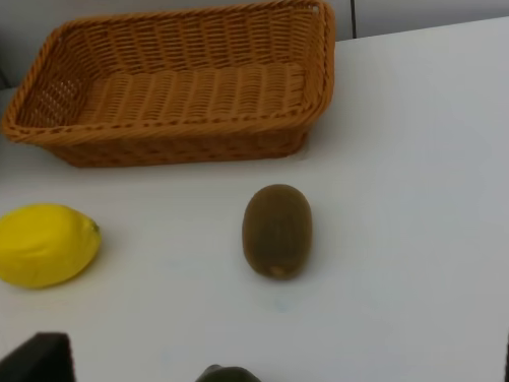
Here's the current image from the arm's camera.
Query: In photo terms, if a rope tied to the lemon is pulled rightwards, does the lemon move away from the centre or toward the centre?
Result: Toward the centre.
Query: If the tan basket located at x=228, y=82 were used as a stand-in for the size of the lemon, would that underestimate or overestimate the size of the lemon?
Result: Overestimate.
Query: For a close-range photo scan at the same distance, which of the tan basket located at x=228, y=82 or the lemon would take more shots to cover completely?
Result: The tan basket.
